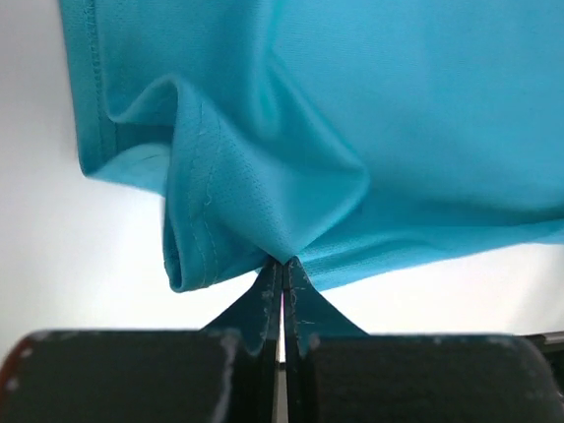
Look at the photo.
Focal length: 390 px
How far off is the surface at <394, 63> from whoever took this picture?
21.2 cm.
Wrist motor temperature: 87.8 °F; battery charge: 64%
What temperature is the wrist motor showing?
The wrist motor is showing 87.8 °F.
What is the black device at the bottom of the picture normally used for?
Grasping and holding things
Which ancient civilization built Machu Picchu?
Machu Picchu was built by the Inca.
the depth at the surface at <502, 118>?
26.3 cm.
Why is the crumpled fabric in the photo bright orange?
The fabric isn't orange; it's a teal blue.
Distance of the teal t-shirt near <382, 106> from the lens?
22.4 cm.
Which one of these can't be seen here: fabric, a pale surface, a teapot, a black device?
Teapot
